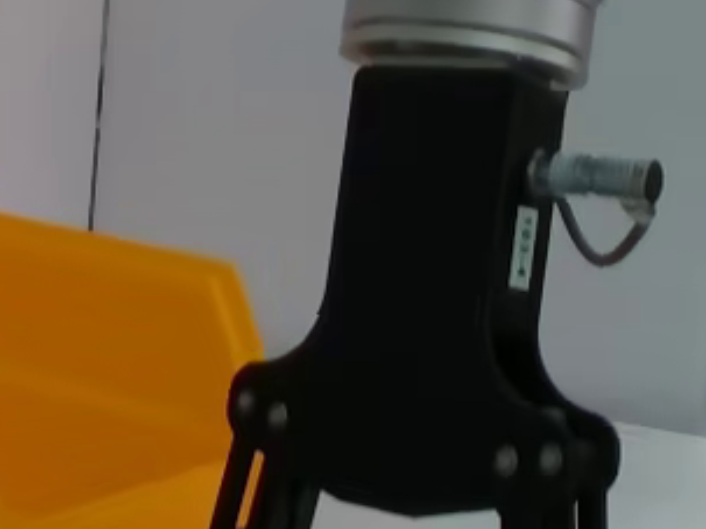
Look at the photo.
Which lies at a shorter distance from the camera: the spot at pixel <220, 299> or the spot at pixel <695, 527>?
the spot at pixel <220, 299>
Which lies at a shorter distance from the camera: the spot at pixel <485, 26> or the spot at pixel <10, 464>?
the spot at pixel <485, 26>
Which lies at a shorter distance from the camera: the spot at pixel <623, 19> or the spot at pixel <455, 127>?
the spot at pixel <455, 127>
Estimate the distance from the camera to the spot at pixel <474, 495>.
approximately 0.259 m
How far is the spot at pixel <623, 19> to the spot at pixel <220, 299>?
approximately 0.377 m
What's the spatial distance between the spot at pixel <474, 495> and the spot at pixel <10, 464>?
approximately 0.351 m
